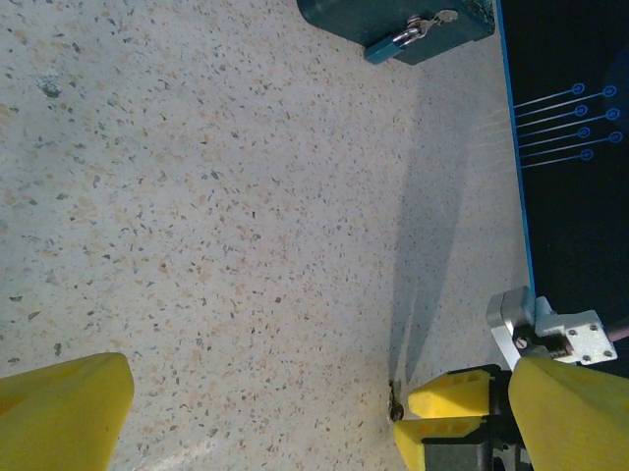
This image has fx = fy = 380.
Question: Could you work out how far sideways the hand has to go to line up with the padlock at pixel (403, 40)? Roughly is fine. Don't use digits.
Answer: six centimetres right

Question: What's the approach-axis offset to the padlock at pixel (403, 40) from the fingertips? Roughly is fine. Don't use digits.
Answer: twenty-six centimetres

